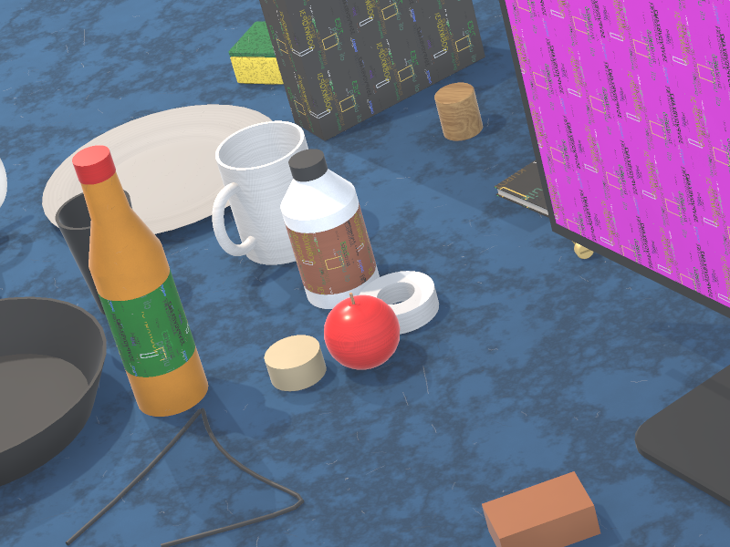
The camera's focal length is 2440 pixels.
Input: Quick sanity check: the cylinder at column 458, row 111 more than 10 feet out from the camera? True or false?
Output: False.
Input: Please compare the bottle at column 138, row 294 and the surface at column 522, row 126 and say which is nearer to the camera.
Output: The bottle at column 138, row 294.
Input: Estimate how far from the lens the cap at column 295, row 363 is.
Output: 6.4 feet.
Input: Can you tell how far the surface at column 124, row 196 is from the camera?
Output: 6.2 feet.
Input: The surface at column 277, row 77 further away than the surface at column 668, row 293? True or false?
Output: True.
